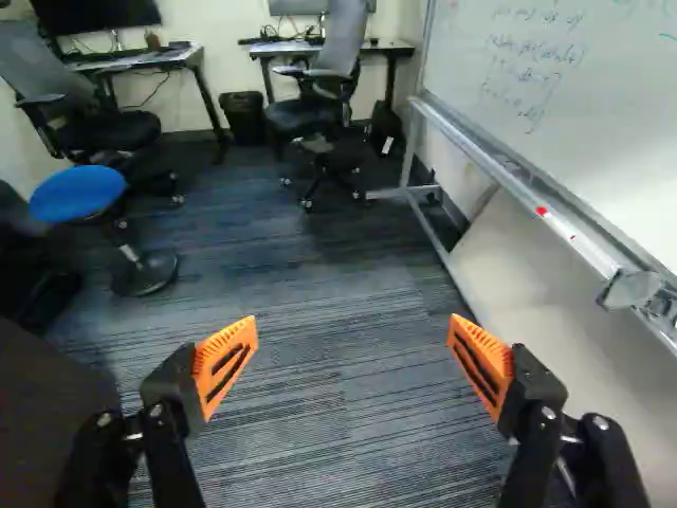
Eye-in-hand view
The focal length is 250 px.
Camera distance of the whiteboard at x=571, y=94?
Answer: 58cm
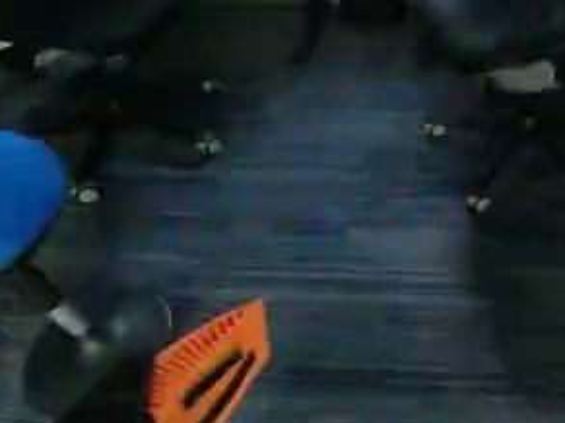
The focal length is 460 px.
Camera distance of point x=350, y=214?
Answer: 140cm
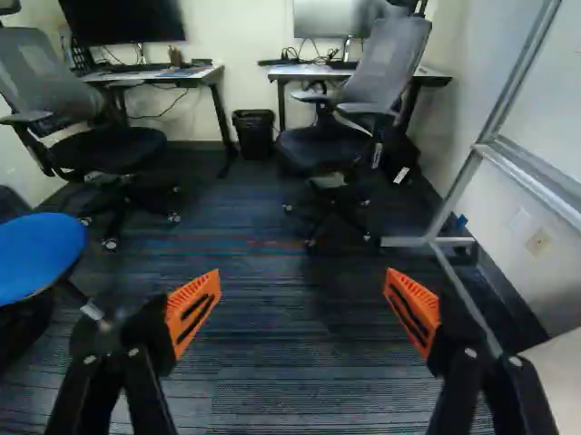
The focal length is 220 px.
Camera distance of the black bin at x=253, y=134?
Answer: 195cm
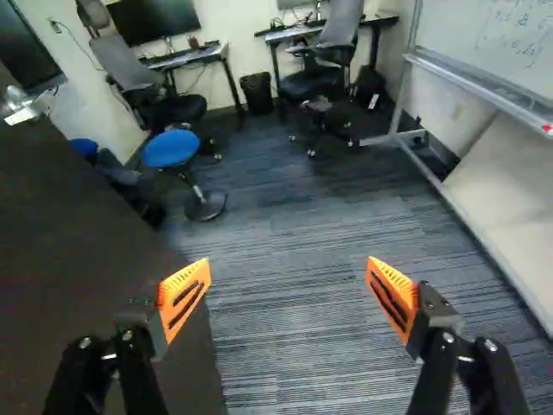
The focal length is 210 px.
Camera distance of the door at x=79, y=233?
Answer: 46cm
